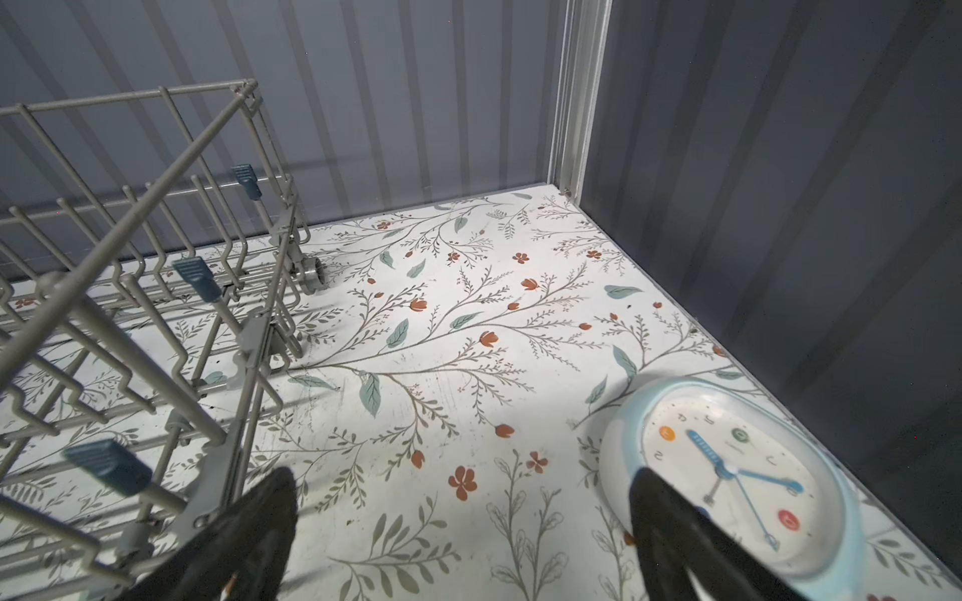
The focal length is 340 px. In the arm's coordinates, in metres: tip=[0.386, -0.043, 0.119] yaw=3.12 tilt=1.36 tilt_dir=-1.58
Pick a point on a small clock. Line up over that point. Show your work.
Small clock: pixel (733, 458)
Spot straight below the gripper: (470, 591)
Offset right in the image ≈ 0.135 m
Offset up in the image ≈ 0.041 m
Image right, in the arm's axes = (cos(yaw), sin(yaw)) = (cos(3.12), sin(3.12)) = (-1.000, 0.022)
Image up, in the arm's axes = (-sin(yaw), cos(yaw)) = (-0.022, -1.000)
Move = offset right × image right + offset up × image up = 0.135 × (-1.000, 0.022) + 0.041 × (-0.022, -1.000) = (-0.136, -0.038) m
New position = tip + move = (0.386, -0.043) + (-0.136, -0.038) = (0.250, -0.081) m
Length of the move = √((-0.136)² + (-0.038)²) = 0.141 m
Already lined up (within 0.02 m)? 0.141 ≥ 0.02, so no
